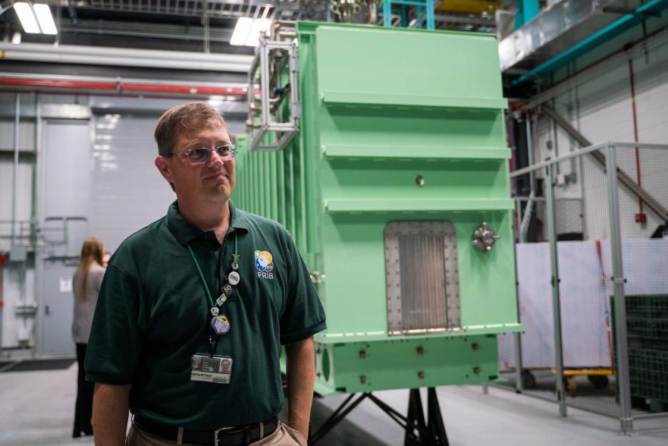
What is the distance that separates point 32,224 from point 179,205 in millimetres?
12256

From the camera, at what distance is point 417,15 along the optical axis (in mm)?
10283

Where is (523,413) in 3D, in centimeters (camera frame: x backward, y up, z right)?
(-677, -214, 214)

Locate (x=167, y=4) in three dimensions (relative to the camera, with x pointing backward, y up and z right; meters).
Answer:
(-10.77, 3.93, -2.98)

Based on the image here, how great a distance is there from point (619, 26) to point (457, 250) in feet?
18.9

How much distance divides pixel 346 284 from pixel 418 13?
7302mm

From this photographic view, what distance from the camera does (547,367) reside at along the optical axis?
25.4ft

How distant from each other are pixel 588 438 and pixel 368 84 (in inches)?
154

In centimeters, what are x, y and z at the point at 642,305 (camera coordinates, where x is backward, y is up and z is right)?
(-655, -90, 339)

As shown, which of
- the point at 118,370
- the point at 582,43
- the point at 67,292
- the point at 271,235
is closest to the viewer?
the point at 118,370

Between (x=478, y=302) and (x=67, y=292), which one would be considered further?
(x=67, y=292)

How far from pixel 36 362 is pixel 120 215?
3365 mm

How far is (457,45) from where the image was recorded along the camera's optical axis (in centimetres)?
439

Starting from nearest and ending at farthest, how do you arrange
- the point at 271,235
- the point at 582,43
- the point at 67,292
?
the point at 271,235
the point at 582,43
the point at 67,292

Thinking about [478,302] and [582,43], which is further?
[582,43]

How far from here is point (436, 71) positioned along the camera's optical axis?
171 inches

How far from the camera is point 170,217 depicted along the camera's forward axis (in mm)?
2027

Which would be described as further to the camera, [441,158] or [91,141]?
[91,141]

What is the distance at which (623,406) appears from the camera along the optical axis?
5733 millimetres

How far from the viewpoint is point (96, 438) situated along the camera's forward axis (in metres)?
1.85

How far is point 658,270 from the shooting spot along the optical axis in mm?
6733

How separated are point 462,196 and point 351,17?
8.04 ft

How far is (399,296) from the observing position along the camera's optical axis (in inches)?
165
